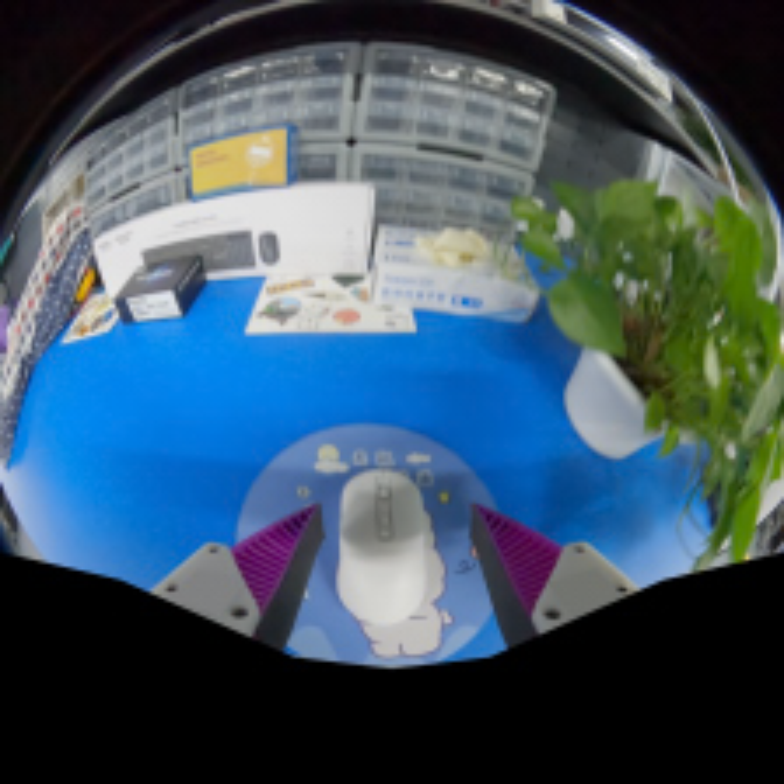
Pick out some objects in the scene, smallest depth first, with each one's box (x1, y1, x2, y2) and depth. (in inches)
- white computer mouse: [336, 469, 430, 626]; 7.4 in
- yellow box: [189, 126, 298, 200]; 10.5 in
- small black box: [116, 256, 206, 322]; 12.2 in
- white keyboard box: [94, 182, 374, 298]; 14.3 in
- sticker sheet: [245, 276, 416, 336]; 14.8 in

